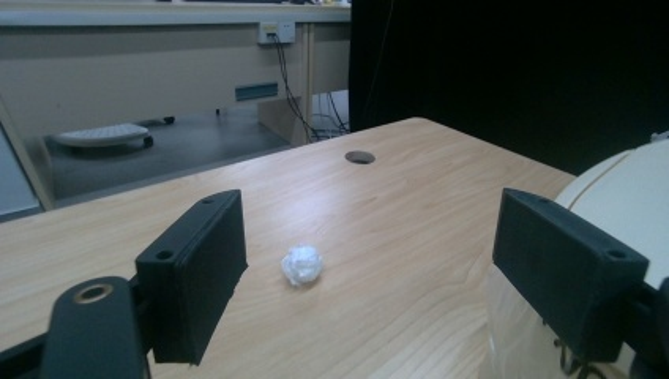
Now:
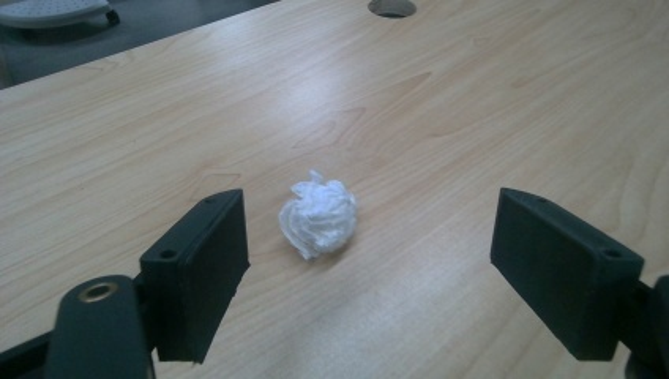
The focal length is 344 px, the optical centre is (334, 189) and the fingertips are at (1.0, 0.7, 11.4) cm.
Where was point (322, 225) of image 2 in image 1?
[302, 265]
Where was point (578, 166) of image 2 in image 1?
[451, 251]
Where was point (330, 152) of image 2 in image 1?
[312, 237]
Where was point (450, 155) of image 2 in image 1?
[380, 242]
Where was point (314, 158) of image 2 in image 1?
[303, 239]
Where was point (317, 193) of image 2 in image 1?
[301, 250]
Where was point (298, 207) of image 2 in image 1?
[291, 257]
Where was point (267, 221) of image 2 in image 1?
[273, 269]
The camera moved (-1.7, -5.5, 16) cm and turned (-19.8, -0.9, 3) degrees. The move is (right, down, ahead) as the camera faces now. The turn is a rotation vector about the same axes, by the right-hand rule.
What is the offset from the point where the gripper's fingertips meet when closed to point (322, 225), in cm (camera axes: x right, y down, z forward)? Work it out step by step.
Match in image 1: (302, 265)
Lens distortion: small
With the camera's turn undone = (302, 265) rotated by (19.8, 0.9, -3) degrees = (309, 146)
Shift in y = 146 - 225 = -79 px
Pixels from centre = 146 - 189 = -43 px
Depth = (focal length * move down - pixels from centre * move ahead) / shift = (344 * (-5.5) - (-43) * 16) / (-79) = (-1892 - (-688)) / (-79) = -1204 / (-79) = 15.2 cm
Right of the camera = (x - centre x) * depth / focal length = (322 - 334) * 15.2 / 344 = -0.5 cm
Down from the camera = (y - centre y) * depth / focal length = (225 - 189) * 15.2 / 344 = 1.6 cm
From the fingertips = (right, down, depth) - fingertips = (-0.5, 1.6, 15.2) - (1.0, 0.7, 11.4) = (-1.5, 0.9, 3.8) cm
If I closed now, would that point be between the fingertips? no
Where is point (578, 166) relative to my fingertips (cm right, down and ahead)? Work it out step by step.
Match in image 1: (451, 251)
Lens distortion: small
With the camera's turn undone = (451, 251) rotated by (19.8, 0.9, -3) degrees = (457, 125)
Shift in x = 457 - 578 = -121 px
Pixels from centre = 457 - 334 = 123 px
Depth = (focal length * move right - pixels from centre * move ahead) / shift = (344 * (-1.7) - 123 * 16) / (-121) = (-584.8 - 1968) / (-121) = -2552.8 / (-121) = 21.1 cm
Right of the camera ~ 15.1 cm
Down from the camera ~ -1.4 cm
From the fingertips = (right, down, depth) - fingertips = (15.1, -1.4, 21.1) - (1.0, 0.7, 11.4) = (14.1, -2.1, 9.7) cm
If I closed now, would that point be between the fingertips? no
